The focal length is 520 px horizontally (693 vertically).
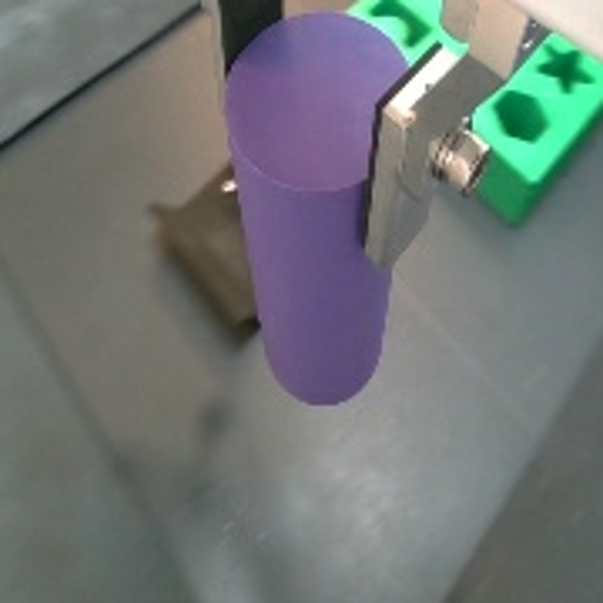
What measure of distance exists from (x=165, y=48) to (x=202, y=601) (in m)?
0.430

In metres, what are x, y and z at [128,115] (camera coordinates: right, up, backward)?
(-0.180, 0.145, -0.532)

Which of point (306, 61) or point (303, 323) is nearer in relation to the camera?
point (306, 61)

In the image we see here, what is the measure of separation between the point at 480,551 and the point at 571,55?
1.238 feet

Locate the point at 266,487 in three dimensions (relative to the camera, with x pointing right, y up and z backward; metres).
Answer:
(-0.026, -0.103, -0.395)

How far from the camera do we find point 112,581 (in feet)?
1.076

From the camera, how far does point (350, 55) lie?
0.136m

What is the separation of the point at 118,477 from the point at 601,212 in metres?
0.464

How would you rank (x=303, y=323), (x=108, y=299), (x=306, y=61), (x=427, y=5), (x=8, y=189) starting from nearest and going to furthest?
(x=306, y=61) < (x=303, y=323) < (x=108, y=299) < (x=8, y=189) < (x=427, y=5)

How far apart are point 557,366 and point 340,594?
22.7 cm

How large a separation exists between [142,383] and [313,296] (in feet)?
0.993

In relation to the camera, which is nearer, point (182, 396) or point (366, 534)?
point (366, 534)

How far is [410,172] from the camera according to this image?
4.30 inches

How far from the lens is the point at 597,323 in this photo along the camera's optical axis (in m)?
0.454

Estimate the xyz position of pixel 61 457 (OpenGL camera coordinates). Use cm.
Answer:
(-16.7, -8.1, -36.5)

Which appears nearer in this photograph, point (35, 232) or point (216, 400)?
point (216, 400)

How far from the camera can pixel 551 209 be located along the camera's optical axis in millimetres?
500

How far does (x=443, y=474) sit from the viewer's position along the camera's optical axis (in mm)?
402

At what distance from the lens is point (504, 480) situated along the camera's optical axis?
1.318 ft

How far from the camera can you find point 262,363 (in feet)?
1.418

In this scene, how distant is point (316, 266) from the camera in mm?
143

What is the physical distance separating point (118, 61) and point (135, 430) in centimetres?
32.0

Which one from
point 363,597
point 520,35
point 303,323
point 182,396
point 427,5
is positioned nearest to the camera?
point 520,35
